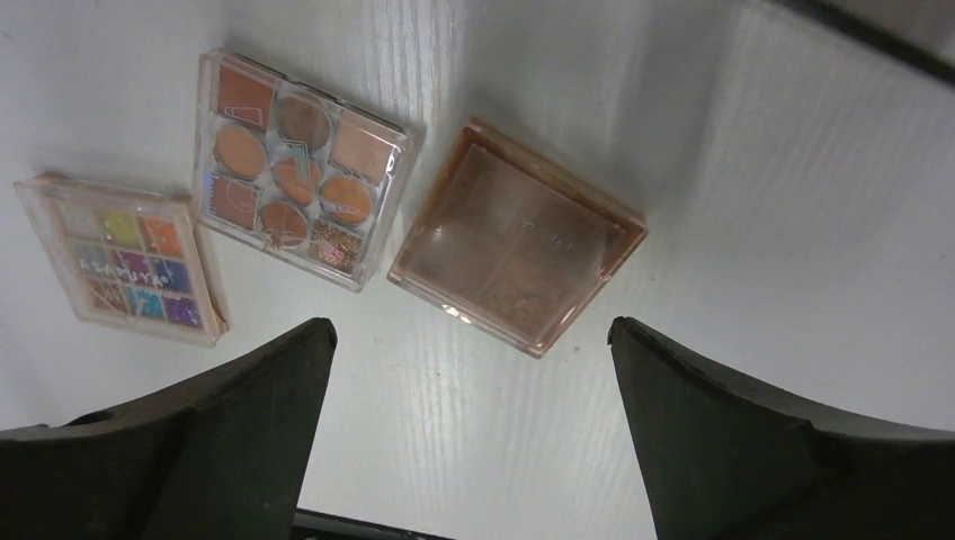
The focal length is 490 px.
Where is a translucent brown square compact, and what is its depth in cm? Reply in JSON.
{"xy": [521, 239], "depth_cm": 16.7}
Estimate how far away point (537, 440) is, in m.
0.229
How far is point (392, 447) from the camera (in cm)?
25.2
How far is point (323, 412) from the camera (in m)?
0.247
